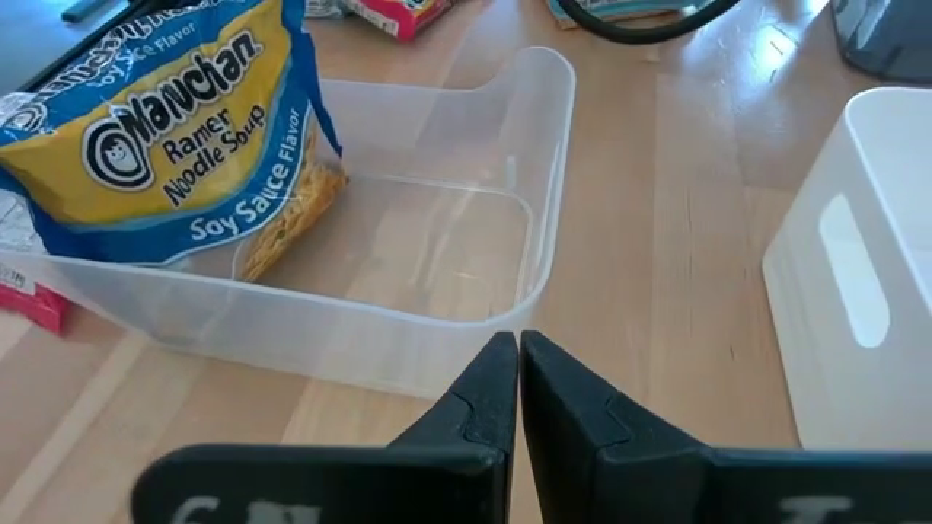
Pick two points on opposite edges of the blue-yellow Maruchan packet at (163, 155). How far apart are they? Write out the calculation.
Real size: about 13.0 cm
Edge pixels: (16, 193), (327, 115)
Size in the image = sqrt((327 - 16)^2 + (193 - 115)^2) = 321 px
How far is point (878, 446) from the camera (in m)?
0.14
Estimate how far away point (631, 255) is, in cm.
24.0
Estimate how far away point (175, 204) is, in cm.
17.0
